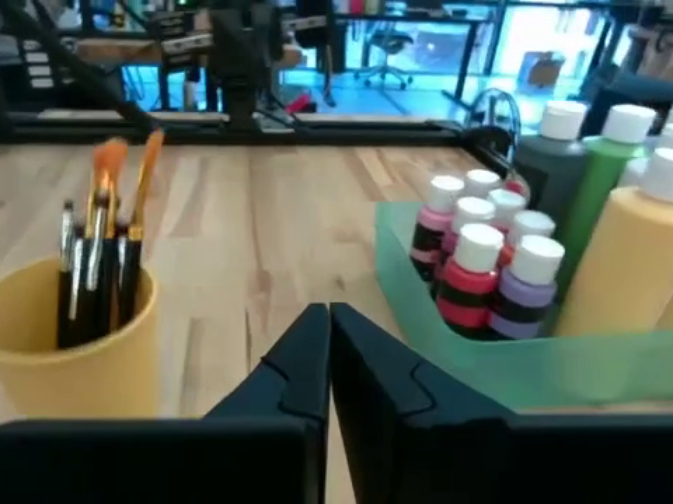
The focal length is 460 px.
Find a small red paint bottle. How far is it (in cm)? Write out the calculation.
Location: (468, 284)
Endpoints: (442, 274), (497, 285)
Size in the image = sqrt((497 - 442)^2 + (285 - 274)^2) = 56 px
Physical size: about 3.4 cm
Depth = focal length * physical size / size in the image = 460 * 3.4 / 56 = 27.9 cm
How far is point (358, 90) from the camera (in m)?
4.540
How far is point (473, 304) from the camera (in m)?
0.292
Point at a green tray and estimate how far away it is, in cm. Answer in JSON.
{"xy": [619, 368], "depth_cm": 27.1}
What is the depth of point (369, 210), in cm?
53.2
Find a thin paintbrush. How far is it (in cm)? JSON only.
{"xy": [129, 286], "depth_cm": 22.8}
